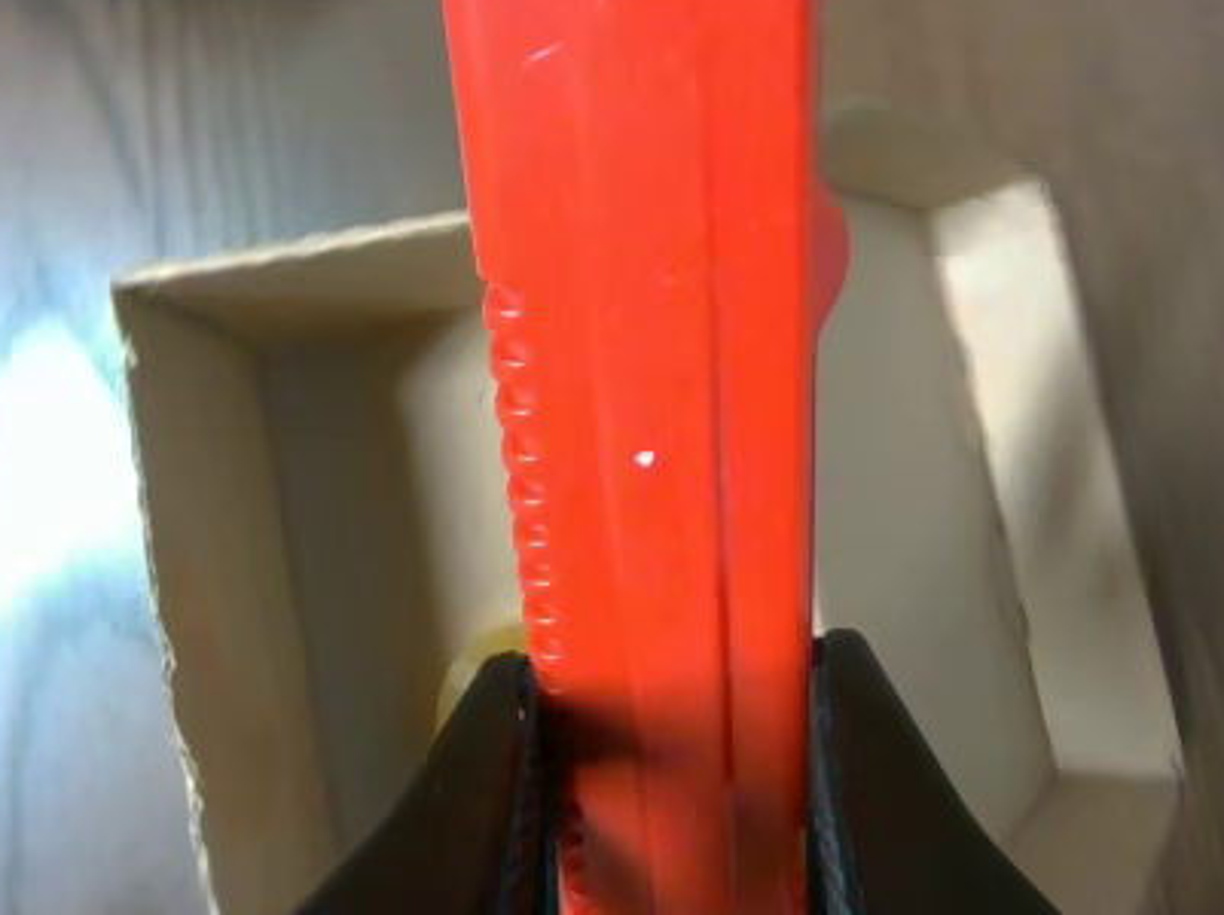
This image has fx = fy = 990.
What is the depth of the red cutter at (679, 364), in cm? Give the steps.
Real span ≈ 2.3 cm
Opposite edges: (495, 372), (809, 359)
Span in pixels = √((809 − 495)² + (372 − 359)²) = 314 px
Depth = focal length × real span / span in pixels = 990 × 2.3 / 314 = 7.3 cm
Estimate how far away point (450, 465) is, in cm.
31.3
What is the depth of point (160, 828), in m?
0.290
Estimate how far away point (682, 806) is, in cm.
8.2
